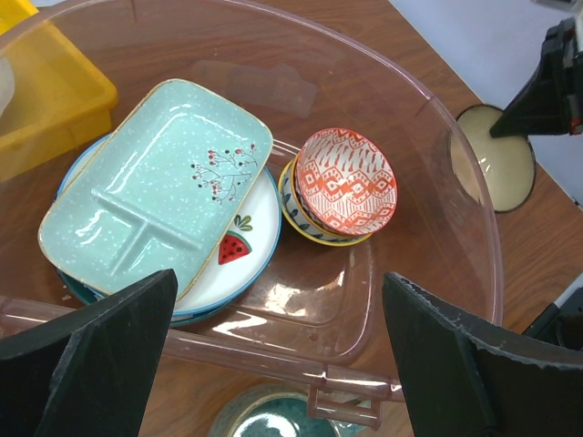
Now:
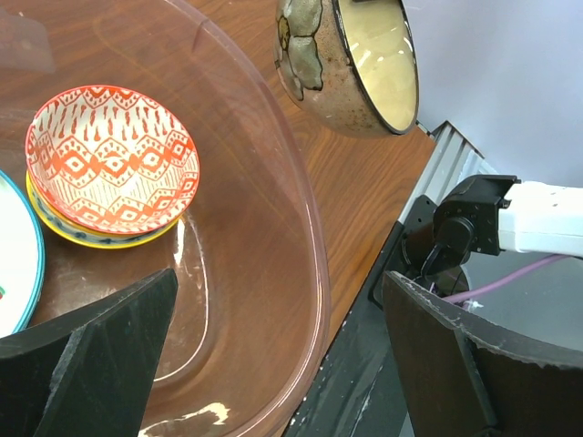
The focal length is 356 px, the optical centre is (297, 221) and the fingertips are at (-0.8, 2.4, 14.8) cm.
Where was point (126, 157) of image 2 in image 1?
[340, 182]
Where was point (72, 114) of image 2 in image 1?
[321, 145]
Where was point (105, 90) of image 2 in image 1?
[346, 133]
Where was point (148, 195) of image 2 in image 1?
[349, 213]
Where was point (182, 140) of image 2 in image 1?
[387, 178]
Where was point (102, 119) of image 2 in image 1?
[335, 152]
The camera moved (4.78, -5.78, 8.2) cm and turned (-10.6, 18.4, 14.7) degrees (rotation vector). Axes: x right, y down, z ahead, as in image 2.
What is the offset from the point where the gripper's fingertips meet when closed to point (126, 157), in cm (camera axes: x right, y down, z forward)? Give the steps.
In image 1: (340, 182)
Lens distortion: small
With the camera's turn undone = (340, 182) rotated by (10.6, -18.4, -14.7) degrees = (204, 117)
Disparity in x = 204 - 126 = 78 px
Pixels from centre = 204 - 297 = -93 px
Depth = (focal length × move right - pixels from centre × move ahead) / disparity = (356 × 4.78 - (-93) × 8.2) / 78 = (1701.68 - (-762.6)) / 78 = 2464.28 / 78 = 31.6 cm
Right of the camera ≈ -15.3 cm
Down from the camera ≈ -5.8 cm
Offset = (right, down, depth) - fingertips = (-15.3, -5.8, 31.6) - (-0.8, 2.4, 14.8) = (-14.5, -8.2, 16.8) cm
Would the fingertips close on that exact spot? no
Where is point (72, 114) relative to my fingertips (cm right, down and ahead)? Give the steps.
In image 1: (321, 145)
Lens distortion: small
With the camera's turn undone = (321, 145) rotated by (10.6, -18.4, -14.7) degrees = (172, 79)
Disparity in x = 172 - 72 = 100 px
Pixels from centre = 172 - 297 = -125 px
Depth = (focal length × move right - pixels from centre × move ahead) / disparity = (356 × 4.78 - (-125) × 8.2) / 100 = (1701.68 - (-1025)) / 100 = 2726.68 / 100 = 27.3 cm
Right of the camera ≈ -17.5 cm
Down from the camera ≈ -8.3 cm
Offset = (right, down, depth) - fingertips = (-17.5, -8.3, 27.3) - (-0.8, 2.4, 14.8) = (-16.7, -10.7, 12.5) cm
Would the fingertips close on that exact spot? no
